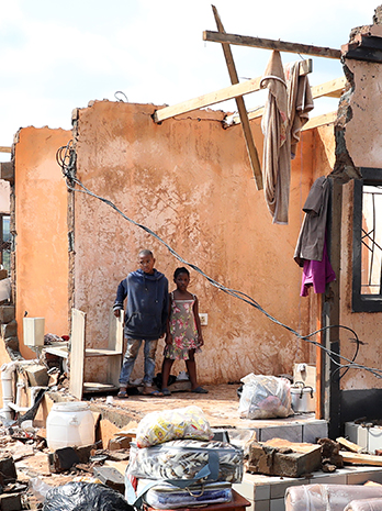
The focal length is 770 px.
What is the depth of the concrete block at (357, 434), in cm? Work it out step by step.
Endpoints: (345, 423), (366, 450)
Physical size ≈ 34.1 cm
Size in the image = √((366 - 345)² + (450 - 423)²) = 34 px
Depth = focal length · physical size / size in the image = 770 · 34.1 / 34 = 772.3 cm
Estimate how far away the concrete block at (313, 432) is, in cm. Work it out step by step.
Endpoints: (302, 431), (328, 431)
Physical size ≈ 25.6 cm
Size in the image = 328 - 302 = 26 px
Depth = focal length · physical size / size in the image = 770 · 25.6 / 26 = 758.2 cm
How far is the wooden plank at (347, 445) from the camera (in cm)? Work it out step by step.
Endpoints: (336, 438), (362, 452)
Physical size ≈ 28.3 cm
Size in the image = √((362 - 336)² + (452 - 438)²) = 30 px
Depth = focal length · physical size / size in the image = 770 · 28.3 / 30 = 726.4 cm
